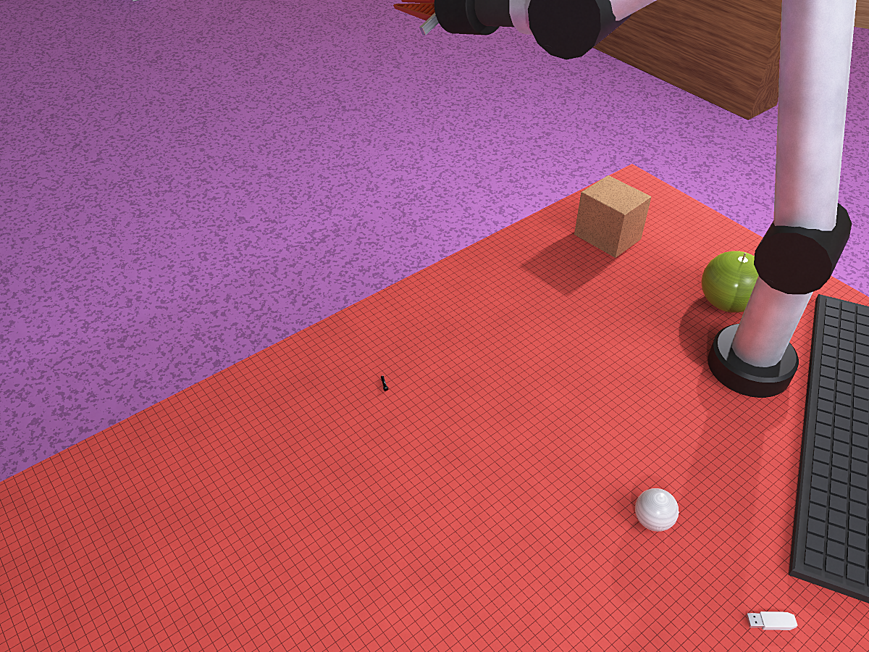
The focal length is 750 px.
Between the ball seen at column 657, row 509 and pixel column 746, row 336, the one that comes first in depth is the ball seen at column 657, row 509.
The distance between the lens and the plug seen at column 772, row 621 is 0.69 metres.
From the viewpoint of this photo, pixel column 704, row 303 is 1.02 metres away.
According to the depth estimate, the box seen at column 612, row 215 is 1.05 metres from the camera.
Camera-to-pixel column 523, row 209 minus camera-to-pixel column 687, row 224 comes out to 1.09 metres.
